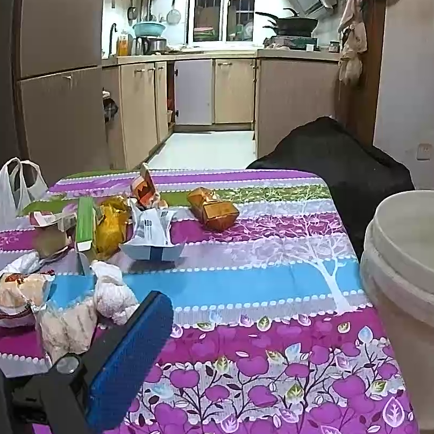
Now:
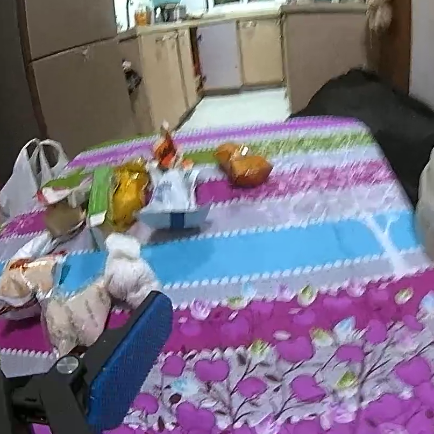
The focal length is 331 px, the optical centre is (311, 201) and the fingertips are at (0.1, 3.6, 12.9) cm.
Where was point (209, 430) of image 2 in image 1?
[182, 425]
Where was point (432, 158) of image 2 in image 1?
[376, 215]
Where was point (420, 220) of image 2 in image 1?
[363, 267]
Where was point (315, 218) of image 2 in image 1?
[274, 260]
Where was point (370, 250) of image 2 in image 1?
[318, 291]
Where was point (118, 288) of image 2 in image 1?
[106, 307]
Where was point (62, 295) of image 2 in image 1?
[55, 309]
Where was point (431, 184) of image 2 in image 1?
[373, 238]
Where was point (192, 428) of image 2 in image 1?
[168, 424]
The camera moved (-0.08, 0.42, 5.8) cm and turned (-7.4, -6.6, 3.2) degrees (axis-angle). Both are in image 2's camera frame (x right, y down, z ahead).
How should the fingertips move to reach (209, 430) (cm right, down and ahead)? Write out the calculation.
Match in image 1: (182, 425)
Lens distortion: too large to triangulate
Depth by eye ≈ 15.5 cm
Right of the camera ≈ -6.0 cm
Down from the camera ≈ 13.6 cm
Offset = (right, down, depth) - fingertips = (-6.0, 13.6, 15.5) - (0.1, 3.6, 12.9) = (-6.1, 10.0, 2.6) cm
Would the fingertips close on that exact spot? no
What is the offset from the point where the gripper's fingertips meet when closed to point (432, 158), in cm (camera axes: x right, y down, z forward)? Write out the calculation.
Match in image 1: (376, 215)
Lens distortion: too large to triangulate
Depth by eye ≈ 29.0 cm
Right of the camera ≈ 11.2 cm
Down from the camera ≈ -4.0 cm
Offset = (right, down, depth) - fingertips = (11.2, -4.0, 29.0) - (0.1, 3.6, 12.9) = (11.1, -7.6, 16.1) cm
Would the fingertips close on that exact spot? no
